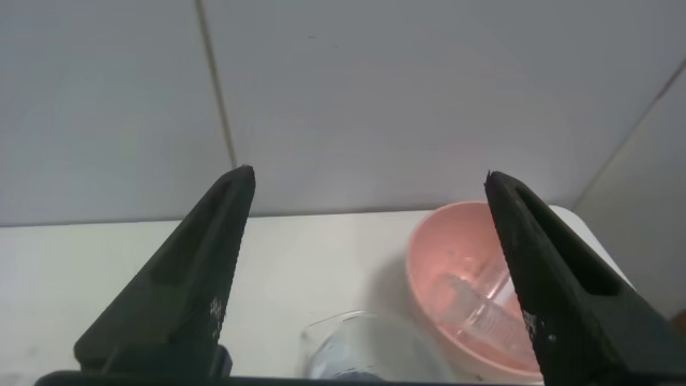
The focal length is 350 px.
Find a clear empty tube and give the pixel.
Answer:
(483, 311)

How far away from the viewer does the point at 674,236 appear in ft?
1.637

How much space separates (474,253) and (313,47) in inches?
9.27

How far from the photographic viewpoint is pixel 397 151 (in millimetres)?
345

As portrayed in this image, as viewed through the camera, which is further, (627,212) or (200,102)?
(627,212)

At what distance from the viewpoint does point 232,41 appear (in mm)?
257

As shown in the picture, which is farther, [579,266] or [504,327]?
[504,327]

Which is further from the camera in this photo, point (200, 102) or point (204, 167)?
point (204, 167)

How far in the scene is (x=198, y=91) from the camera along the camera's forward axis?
28.2cm

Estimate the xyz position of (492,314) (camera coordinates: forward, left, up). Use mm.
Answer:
(311, -137, -106)

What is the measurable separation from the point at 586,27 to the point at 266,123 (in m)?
0.273

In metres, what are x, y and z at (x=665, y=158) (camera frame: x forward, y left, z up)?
(0.383, -0.361, 0.043)

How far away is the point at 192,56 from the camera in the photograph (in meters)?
0.262

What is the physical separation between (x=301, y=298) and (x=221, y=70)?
20.7 centimetres

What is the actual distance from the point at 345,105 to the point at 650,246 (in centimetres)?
52.5

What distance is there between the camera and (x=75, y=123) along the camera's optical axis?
291mm

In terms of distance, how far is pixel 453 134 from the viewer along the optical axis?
33.7 cm

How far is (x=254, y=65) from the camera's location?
271mm
